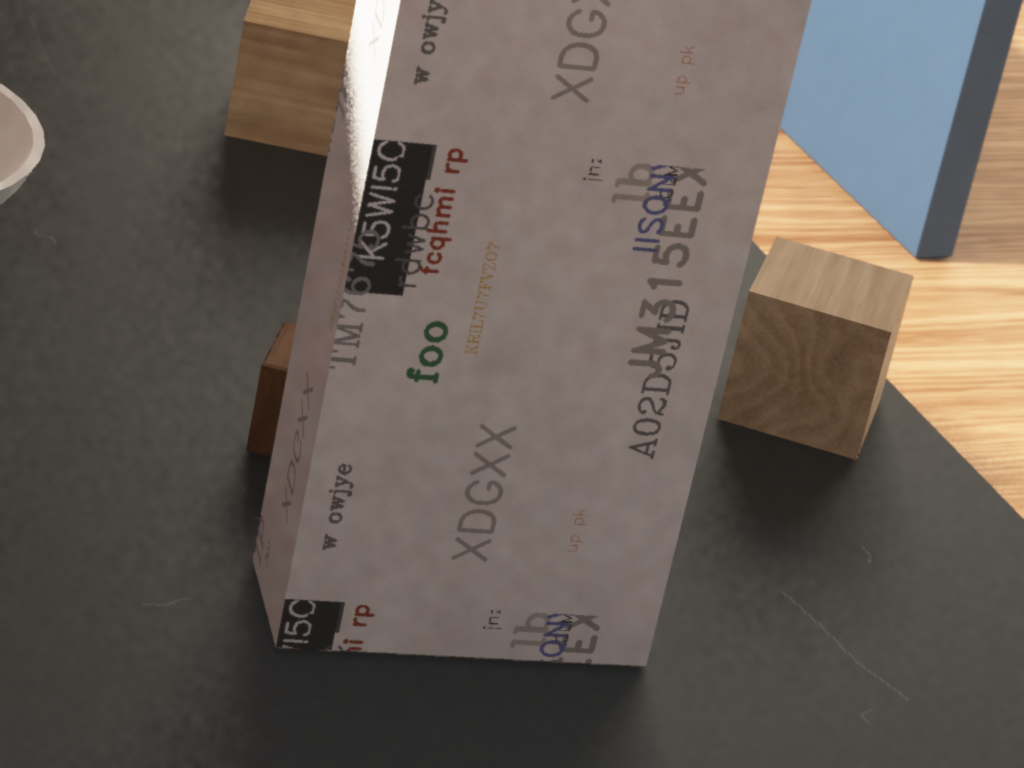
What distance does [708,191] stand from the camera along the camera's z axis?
775 mm

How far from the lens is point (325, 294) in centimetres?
78.7

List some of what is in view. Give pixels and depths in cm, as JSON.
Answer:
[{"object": "cube", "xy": [815, 347], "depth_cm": 93.7}]

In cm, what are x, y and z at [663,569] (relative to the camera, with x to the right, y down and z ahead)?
(3.4, 4.2, 82.2)

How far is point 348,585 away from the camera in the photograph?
2.646 ft

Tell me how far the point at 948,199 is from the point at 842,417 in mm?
1793

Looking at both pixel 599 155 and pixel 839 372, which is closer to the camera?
pixel 599 155

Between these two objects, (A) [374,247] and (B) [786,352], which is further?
(B) [786,352]

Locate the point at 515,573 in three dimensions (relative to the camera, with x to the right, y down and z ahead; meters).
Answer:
(0.001, 0.043, 0.814)

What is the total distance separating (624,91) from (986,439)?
1761 mm

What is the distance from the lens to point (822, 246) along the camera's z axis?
8.932 ft

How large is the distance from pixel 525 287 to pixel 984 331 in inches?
74.74

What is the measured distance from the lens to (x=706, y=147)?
77.0 cm

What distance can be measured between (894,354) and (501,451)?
1.806m

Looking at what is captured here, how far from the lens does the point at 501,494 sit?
803 millimetres

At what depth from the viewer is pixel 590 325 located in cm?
78.6

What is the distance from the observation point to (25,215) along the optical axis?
97.9 centimetres

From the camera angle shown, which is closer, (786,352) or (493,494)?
(493,494)
